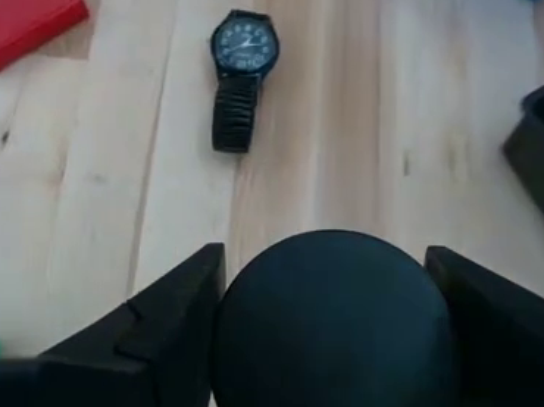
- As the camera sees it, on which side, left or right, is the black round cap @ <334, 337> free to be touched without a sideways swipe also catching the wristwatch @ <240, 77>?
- right
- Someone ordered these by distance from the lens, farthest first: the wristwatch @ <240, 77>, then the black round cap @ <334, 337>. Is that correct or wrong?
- correct
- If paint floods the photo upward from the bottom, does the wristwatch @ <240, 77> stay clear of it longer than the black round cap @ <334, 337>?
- yes
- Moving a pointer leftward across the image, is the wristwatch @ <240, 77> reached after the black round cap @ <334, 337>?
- yes
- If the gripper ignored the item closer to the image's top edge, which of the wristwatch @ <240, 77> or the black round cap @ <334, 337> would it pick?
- the black round cap
